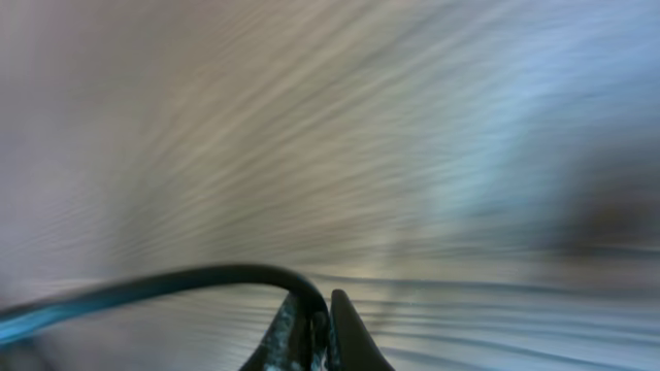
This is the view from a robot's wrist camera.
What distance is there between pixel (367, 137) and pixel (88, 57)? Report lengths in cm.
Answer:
approx. 32.7 centimetres
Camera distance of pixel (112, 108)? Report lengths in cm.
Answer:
approx. 29.7 centimetres
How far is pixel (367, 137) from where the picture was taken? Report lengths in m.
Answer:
approx. 0.147 metres
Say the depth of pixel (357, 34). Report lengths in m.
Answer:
approx. 0.148 metres
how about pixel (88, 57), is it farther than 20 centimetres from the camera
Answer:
yes
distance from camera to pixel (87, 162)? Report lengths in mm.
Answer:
approx. 339 millimetres
